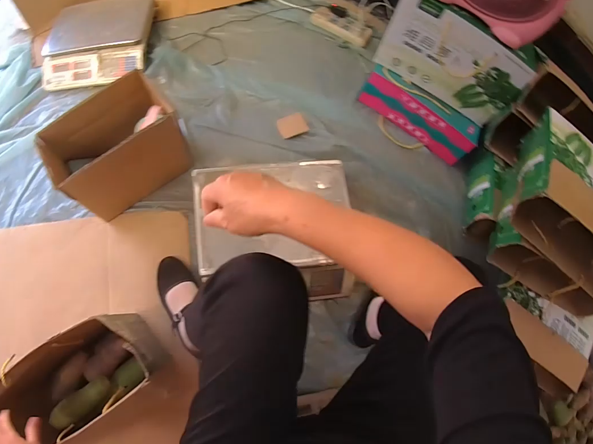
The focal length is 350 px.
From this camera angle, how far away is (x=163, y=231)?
76.8 cm

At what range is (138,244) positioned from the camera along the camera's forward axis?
754mm

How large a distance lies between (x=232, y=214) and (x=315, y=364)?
1.820ft

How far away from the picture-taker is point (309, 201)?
32.8 centimetres

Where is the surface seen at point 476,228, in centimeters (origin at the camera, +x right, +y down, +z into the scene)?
(49.0, 0.5, 85.3)

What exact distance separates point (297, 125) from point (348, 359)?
0.589m

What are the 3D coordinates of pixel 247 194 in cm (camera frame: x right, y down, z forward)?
(-4.8, -2.7, 34.1)

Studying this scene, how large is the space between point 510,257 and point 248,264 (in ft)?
2.083

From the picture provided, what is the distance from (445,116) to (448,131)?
0.135ft

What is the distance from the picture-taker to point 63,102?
2.656 ft

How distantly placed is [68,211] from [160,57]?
50.4 cm

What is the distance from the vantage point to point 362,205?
2.922 feet

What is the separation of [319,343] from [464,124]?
0.687 meters

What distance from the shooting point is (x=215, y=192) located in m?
0.365

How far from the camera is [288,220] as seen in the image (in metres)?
0.316

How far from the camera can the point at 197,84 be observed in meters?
0.891

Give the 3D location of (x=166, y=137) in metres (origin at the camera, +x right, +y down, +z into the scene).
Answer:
(-0.245, -0.170, 0.634)

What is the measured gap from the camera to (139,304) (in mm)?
720
